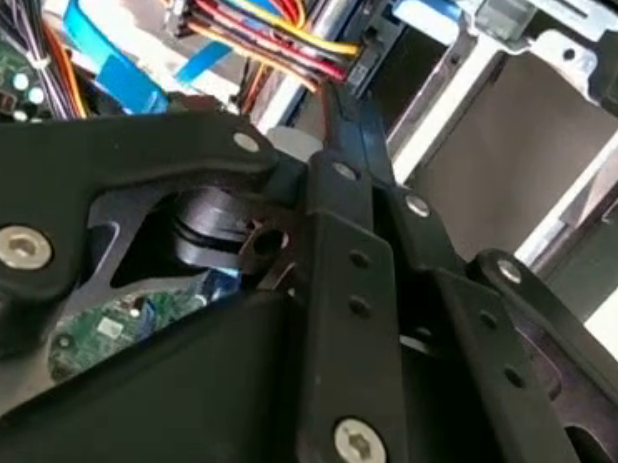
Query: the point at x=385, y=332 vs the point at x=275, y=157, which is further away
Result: the point at x=275, y=157
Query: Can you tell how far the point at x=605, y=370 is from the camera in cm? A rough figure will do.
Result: 11 centimeters
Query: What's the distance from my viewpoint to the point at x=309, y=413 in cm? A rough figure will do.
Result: 7 centimeters
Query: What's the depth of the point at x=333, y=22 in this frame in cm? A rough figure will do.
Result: 17 centimeters
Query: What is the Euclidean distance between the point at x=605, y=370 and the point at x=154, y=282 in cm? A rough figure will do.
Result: 8 centimeters
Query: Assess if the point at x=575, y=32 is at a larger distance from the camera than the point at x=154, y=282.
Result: yep
